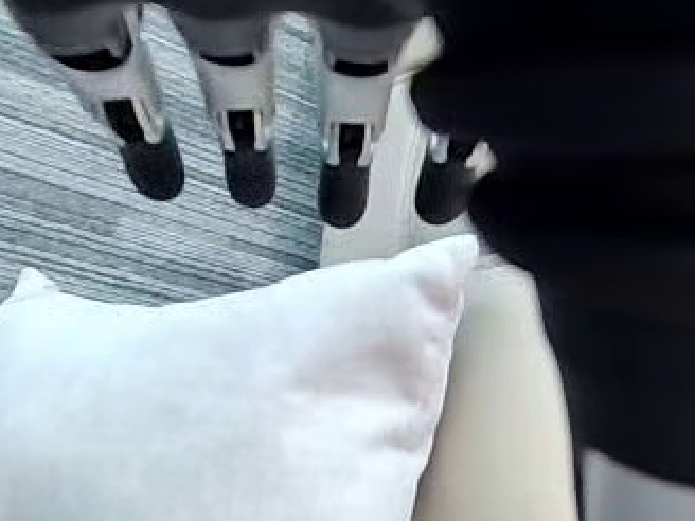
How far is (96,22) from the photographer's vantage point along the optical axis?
10.1 cm

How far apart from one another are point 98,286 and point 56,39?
0.513 m

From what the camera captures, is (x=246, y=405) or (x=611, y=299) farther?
(x=246, y=405)

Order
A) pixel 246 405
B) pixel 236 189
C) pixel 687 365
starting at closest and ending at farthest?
pixel 687 365 → pixel 236 189 → pixel 246 405

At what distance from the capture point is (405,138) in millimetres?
528

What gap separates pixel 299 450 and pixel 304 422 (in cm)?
1.4

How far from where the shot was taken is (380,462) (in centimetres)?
31.7

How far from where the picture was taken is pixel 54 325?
1.546 ft

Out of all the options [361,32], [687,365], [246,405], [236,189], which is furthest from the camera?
[246,405]

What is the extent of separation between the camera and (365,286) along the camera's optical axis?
1.141 feet

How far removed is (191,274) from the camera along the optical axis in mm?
628

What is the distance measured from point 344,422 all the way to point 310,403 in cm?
2.0

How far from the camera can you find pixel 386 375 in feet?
1.082

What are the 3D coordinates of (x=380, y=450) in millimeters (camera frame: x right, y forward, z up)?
(17, 319, -98)

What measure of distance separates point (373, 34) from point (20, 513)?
437 mm

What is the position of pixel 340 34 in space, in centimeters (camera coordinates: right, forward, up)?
(-0.1, 8.5, 2.8)

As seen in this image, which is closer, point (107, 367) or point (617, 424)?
point (617, 424)

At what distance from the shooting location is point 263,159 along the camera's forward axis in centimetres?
18.0

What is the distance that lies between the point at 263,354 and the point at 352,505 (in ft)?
0.313

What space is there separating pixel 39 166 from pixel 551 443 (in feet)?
1.618

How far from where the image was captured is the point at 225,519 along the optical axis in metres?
0.311

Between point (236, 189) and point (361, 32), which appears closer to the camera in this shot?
point (361, 32)

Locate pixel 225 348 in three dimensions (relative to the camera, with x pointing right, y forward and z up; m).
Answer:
(-0.071, 0.364, -0.051)
